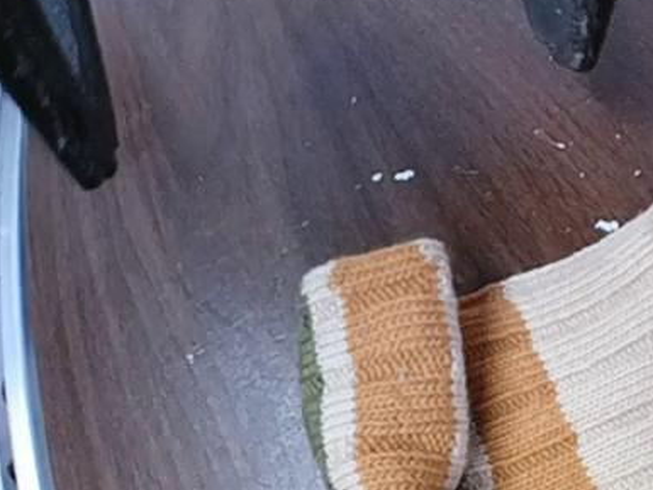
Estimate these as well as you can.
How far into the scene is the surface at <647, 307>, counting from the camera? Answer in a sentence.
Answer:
The camera is 9.5 centimetres from the surface at <647, 307>.
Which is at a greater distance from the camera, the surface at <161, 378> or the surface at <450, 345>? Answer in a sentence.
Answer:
The surface at <161, 378> is further away.
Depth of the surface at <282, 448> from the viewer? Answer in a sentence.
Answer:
The camera is 12.0 centimetres from the surface at <282, 448>.
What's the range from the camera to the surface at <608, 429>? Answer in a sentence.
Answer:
That's 8.9 centimetres.
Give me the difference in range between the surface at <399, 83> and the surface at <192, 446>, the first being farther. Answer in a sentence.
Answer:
Depth difference is 2.5 centimetres.
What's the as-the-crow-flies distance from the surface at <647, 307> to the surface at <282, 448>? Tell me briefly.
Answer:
8.0 centimetres
